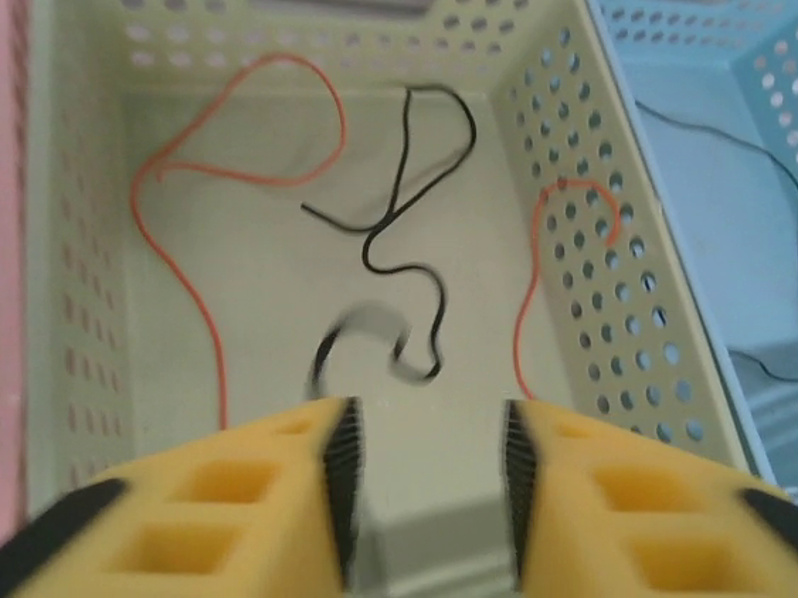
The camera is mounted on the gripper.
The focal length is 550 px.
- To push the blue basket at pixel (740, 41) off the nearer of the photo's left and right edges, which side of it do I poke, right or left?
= left
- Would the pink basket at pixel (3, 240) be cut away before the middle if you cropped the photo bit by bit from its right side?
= no
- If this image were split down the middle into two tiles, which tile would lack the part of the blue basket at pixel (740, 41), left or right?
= left
